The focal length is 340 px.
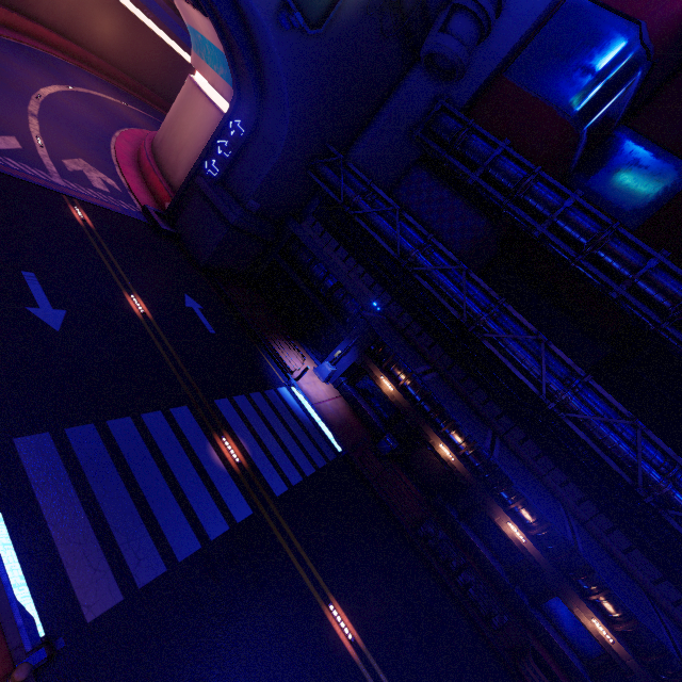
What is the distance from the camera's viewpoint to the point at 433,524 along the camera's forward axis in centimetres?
1644

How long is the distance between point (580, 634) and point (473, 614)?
6879mm

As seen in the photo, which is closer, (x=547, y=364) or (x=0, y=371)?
(x=0, y=371)

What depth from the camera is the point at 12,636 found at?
5922 millimetres

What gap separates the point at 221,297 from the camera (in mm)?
20797

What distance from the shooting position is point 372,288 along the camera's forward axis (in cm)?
2112

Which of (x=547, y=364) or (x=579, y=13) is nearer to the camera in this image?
(x=547, y=364)

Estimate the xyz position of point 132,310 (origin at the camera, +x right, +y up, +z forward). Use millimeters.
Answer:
(-8835, 1288, 14461)

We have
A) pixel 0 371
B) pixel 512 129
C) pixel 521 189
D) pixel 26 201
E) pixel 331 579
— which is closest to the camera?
pixel 0 371

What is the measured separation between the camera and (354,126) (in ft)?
70.7

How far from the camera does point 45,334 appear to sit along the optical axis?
1083cm

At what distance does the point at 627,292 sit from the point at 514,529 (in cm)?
1376

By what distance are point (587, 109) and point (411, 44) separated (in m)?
11.1

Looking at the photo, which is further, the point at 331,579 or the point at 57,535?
the point at 331,579

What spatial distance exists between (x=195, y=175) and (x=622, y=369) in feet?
127

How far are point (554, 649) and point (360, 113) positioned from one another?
31.1 m

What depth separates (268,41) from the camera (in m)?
15.2

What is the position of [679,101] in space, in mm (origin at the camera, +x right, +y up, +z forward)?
(23812, 16837, 24000)

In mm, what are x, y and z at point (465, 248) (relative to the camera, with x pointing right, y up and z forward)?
(8129, 6036, 22328)

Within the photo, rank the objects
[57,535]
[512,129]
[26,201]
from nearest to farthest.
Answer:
[57,535] → [26,201] → [512,129]

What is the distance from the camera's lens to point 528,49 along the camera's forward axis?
21375 millimetres

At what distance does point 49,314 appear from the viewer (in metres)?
11.5

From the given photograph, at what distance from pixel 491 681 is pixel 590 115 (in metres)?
29.2
